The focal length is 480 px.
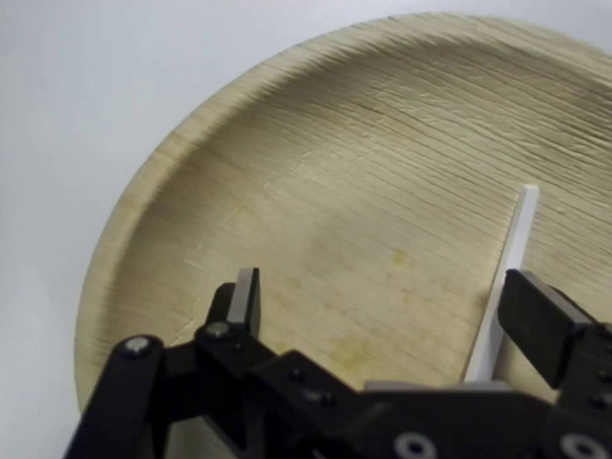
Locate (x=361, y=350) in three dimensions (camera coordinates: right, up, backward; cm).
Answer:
(2.2, -4.8, -18.8)

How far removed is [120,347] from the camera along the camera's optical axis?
103 mm

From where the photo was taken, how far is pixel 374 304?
18.5cm

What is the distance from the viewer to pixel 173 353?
0.370ft

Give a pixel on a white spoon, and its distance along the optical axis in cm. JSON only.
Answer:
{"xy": [515, 244], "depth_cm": 17.5}

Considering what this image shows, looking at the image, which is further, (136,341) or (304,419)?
(136,341)

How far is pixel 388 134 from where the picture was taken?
0.173m

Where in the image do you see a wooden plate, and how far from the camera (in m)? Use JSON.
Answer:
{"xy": [337, 191], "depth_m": 0.178}

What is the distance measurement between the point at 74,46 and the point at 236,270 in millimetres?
110

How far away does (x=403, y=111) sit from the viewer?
0.170 m

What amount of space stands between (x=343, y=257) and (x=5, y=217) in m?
0.142

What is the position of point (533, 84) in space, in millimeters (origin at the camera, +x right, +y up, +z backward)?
(76, 49, -160)

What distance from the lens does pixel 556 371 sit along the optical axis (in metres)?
0.136

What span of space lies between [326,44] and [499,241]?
9.5cm

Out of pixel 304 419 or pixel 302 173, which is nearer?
pixel 304 419

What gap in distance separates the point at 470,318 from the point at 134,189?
0.433 ft

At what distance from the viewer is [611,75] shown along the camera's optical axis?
15.3cm

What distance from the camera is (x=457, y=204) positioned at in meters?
0.177

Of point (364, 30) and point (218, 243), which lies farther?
point (218, 243)
